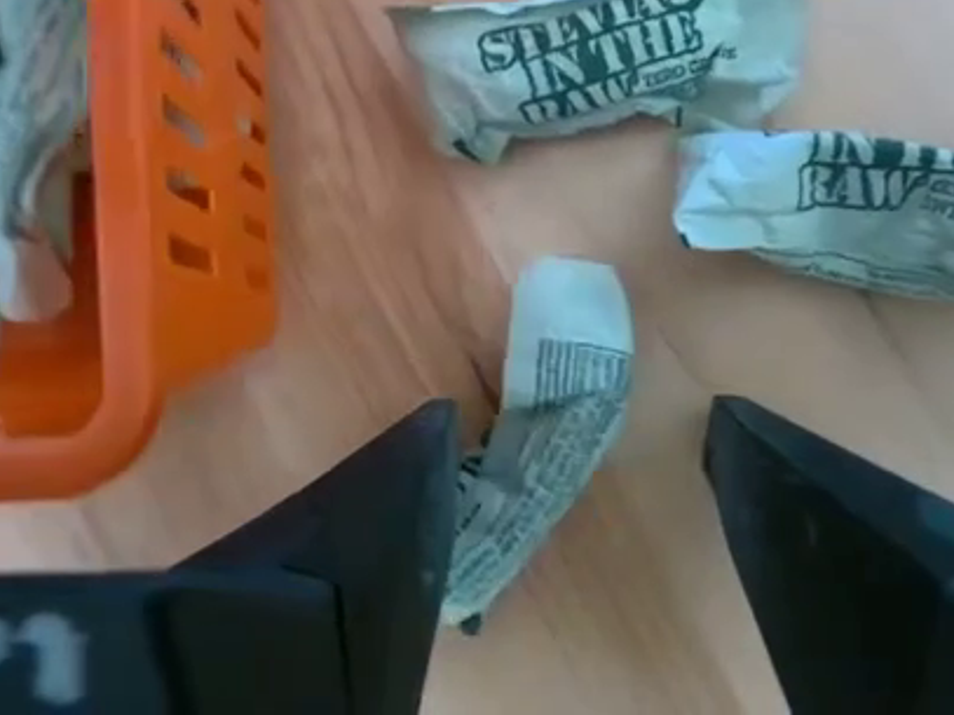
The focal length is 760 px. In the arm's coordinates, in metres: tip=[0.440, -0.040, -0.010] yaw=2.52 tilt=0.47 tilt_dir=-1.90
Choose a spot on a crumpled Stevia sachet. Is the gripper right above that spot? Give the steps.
Crumpled Stevia sachet: at (547, 416)
Spot straight below the gripper: (593, 432)
Gap right in the image ≈ -0.006 m
Gap up in the image ≈ 0.003 m
Image right, in the arm's axes = (cos(yaw), sin(yaw)) = (cos(2.52), sin(2.52)) = (-0.813, 0.582)
Image up, in the arm's axes = (-sin(yaw), cos(yaw)) = (-0.582, -0.813)
Move = gap right * image right + gap up * image up = -0.006 * (-0.813, 0.582) + 0.003 * (-0.582, -0.813) = (0.003, -0.006) m
New position = tip + move = (0.440, -0.040) + (0.003, -0.006) = (0.443, -0.046) m
Length of the move = sqrt(0.003^2 + (-0.006)^2) = 0.007 m
Lined up (within 0.02 m)? 0.007 < 0.02, so yes
